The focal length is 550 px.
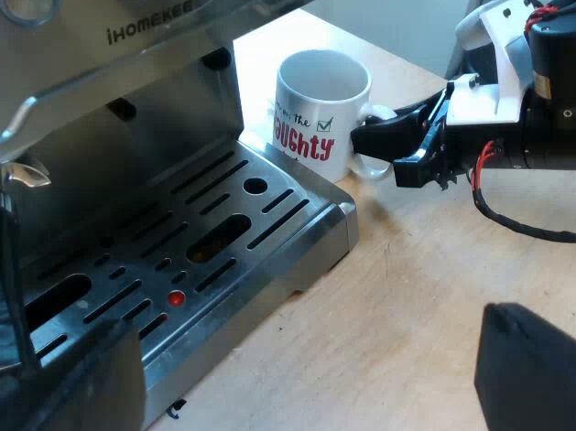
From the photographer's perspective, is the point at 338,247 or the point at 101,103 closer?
the point at 101,103

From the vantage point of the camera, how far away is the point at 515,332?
100mm

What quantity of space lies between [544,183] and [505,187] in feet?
0.14

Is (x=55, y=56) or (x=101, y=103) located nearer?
(x=55, y=56)

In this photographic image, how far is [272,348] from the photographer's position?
0.39 meters

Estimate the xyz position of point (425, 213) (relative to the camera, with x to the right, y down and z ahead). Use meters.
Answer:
(0.124, -0.002, 0.500)

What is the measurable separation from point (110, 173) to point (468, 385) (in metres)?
0.29

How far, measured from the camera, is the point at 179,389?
1.108 ft

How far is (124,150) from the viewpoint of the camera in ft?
1.24

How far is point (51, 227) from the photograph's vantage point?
1.186ft

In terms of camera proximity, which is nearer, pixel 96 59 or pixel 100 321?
pixel 96 59

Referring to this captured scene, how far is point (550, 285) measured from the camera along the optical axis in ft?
1.49

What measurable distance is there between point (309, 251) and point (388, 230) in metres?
0.12

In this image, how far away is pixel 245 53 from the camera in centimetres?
65.5

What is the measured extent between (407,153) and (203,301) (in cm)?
20.4

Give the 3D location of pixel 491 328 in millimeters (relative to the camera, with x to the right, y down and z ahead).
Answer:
(41, 23, 111)

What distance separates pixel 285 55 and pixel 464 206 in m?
0.29

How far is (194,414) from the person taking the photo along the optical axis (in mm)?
356

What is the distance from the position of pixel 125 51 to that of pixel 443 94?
0.29 metres

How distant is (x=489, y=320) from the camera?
0.367ft

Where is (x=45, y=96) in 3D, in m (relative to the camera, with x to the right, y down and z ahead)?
(-0.079, -0.039, 0.184)

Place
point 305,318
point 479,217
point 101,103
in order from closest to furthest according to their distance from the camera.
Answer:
point 101,103 < point 305,318 < point 479,217

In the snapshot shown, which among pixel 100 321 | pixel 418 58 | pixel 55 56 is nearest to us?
pixel 55 56
